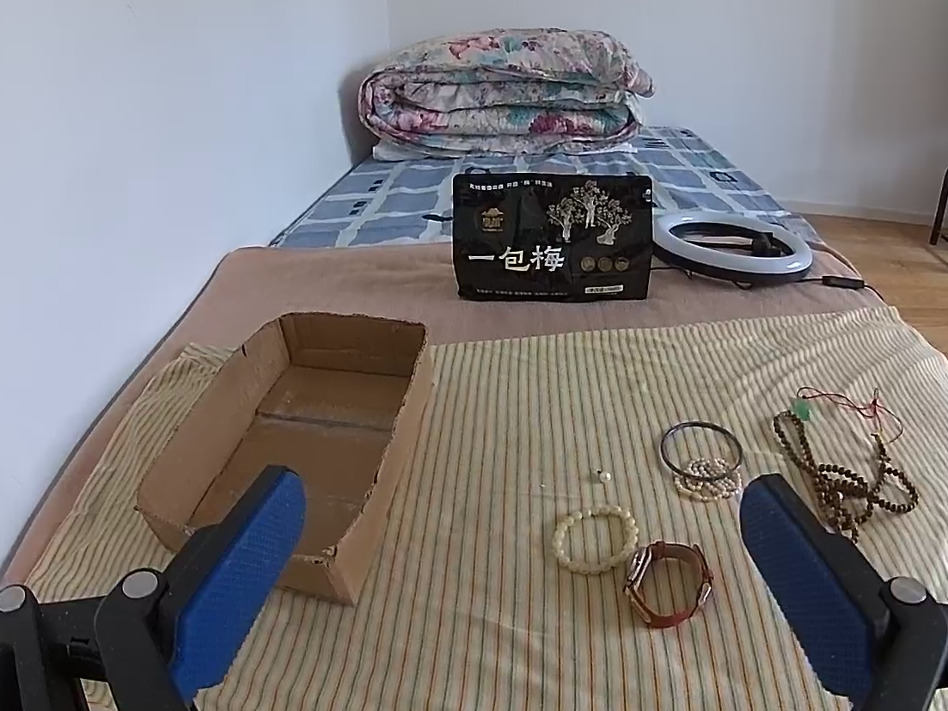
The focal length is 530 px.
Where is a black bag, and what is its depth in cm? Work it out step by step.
Location: (563, 237)
Edge pixels: (453, 237), (651, 237)
Apparent size = 651 - 453 = 198 px
Actual size ≈ 23.6 cm
Distance from the camera = focal length × actual size / apparent size = 530 × 23.6 / 198 = 63.2 cm
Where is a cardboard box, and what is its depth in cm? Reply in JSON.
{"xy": [324, 396], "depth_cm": 47.8}
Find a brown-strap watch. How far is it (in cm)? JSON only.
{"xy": [663, 552], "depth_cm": 32.5}
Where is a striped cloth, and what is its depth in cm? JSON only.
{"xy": [486, 676], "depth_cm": 26.6}
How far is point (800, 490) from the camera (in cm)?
37.3
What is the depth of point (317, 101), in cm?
107.9
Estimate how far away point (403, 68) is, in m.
1.175
